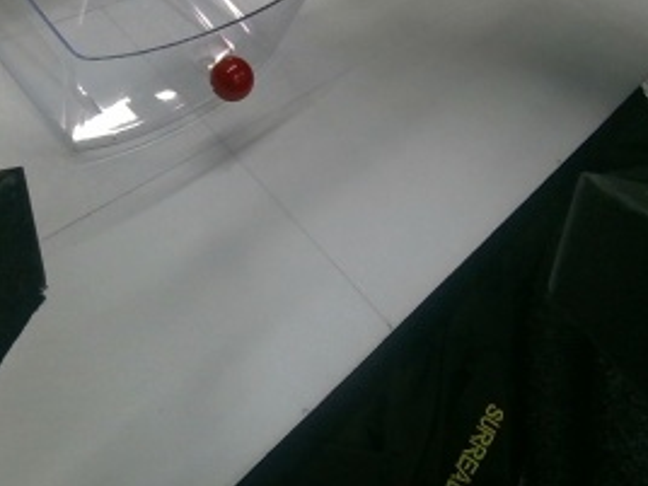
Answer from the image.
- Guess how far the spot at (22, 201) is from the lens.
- Roughly 69 millimeters from the viewpoint.
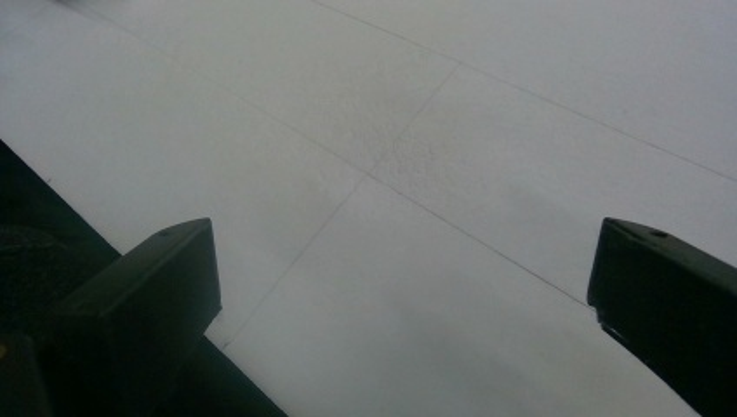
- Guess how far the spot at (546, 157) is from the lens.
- Roughly 191 millimeters from the viewpoint.
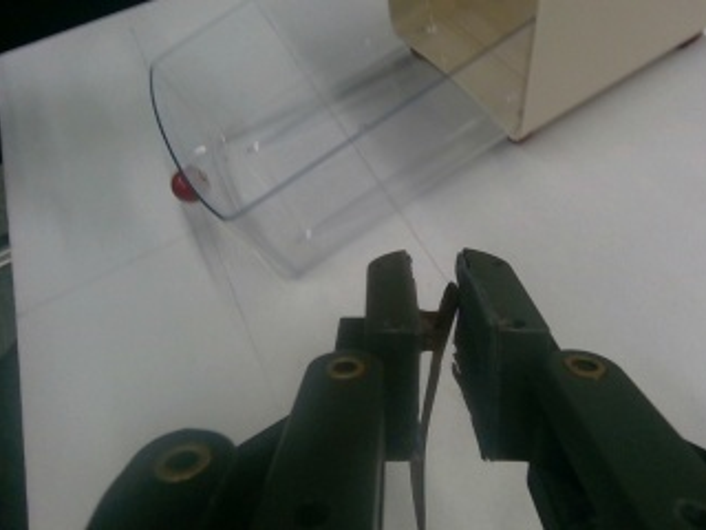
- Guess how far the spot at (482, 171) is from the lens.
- Roughly 248 millimeters from the viewpoint.
